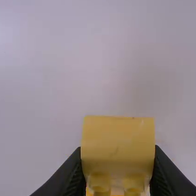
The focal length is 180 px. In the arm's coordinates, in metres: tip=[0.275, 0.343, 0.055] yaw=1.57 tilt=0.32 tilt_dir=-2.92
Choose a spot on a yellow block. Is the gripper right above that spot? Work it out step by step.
Yellow block: pixel (117, 143)
Spot straight below the gripper: (118, 156)
Gap right in the image ≈ 0.001 m
Gap up in the image ≈ 0.014 m
Image right, in the arm's axes = (cos(yaw), sin(yaw)) = (cos(1.57), sin(1.57)) = (0.001, 1.000)
Image up, in the arm's axes = (-sin(yaw), cos(yaw)) = (-1.000, 0.001)
Move = gap right * image right + gap up * image up = 0.001 * (0.001, 1.000) + 0.014 * (-1.000, 0.001) = (-0.014, 0.001) m
Goal = tip + move = (0.275, 0.343) + (-0.014, 0.001) = (0.261, 0.344) m
Length of the move = sqrt((-0.014)^2 + 0.001^2) = 0.014 m
Lined up (within 0.02 m)? 0.014 < 0.02, so yes
